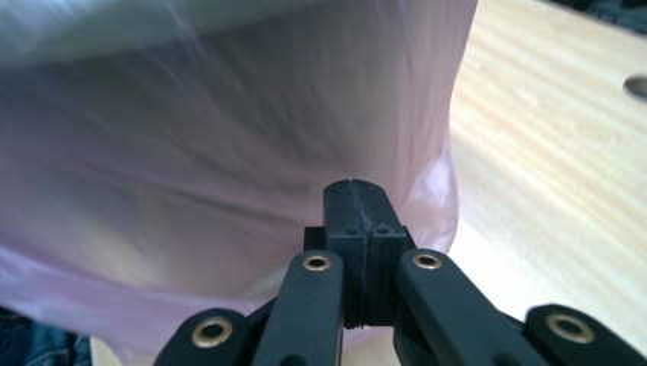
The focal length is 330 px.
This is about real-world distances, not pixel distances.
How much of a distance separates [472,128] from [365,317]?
0.27 m

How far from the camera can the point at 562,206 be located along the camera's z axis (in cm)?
24.6

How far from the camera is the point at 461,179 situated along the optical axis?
0.27 m

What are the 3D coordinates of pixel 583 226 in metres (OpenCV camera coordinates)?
(0.186, 0.031, 0.235)

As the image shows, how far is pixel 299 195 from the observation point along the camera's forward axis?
0.561 ft

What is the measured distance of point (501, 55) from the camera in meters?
0.37

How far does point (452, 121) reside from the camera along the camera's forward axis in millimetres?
312

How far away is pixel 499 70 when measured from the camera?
1.168 feet

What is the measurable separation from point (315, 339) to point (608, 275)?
0.813 ft

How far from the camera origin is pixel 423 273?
66 millimetres

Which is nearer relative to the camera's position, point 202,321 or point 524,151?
point 202,321

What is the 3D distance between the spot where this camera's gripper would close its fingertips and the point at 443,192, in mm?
170

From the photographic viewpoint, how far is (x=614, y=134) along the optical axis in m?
0.29

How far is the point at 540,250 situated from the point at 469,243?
0.05m

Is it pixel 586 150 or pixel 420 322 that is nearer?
pixel 420 322

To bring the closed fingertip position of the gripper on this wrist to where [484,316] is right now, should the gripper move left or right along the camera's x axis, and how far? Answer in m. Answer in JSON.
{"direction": "right", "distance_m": 0.018}

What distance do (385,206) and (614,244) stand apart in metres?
0.23

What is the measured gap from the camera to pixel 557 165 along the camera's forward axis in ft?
0.89

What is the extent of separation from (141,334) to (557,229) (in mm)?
286

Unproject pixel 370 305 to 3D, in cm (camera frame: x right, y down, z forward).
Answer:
(1.1, 3.0, 7.9)

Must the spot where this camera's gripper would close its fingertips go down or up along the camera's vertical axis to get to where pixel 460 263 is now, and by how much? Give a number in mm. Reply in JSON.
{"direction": "down", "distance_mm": 48}

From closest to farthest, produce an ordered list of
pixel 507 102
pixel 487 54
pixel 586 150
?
1. pixel 586 150
2. pixel 507 102
3. pixel 487 54

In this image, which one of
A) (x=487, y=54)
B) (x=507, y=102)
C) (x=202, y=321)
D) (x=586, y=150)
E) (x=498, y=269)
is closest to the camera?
(x=202, y=321)

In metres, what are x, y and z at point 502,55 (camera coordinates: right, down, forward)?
(0.204, -0.144, 0.373)

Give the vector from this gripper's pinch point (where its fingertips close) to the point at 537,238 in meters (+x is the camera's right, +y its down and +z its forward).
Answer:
(0.142, 0.033, 0.119)

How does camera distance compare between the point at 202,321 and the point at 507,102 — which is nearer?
the point at 202,321

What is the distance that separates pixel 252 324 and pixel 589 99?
0.39m
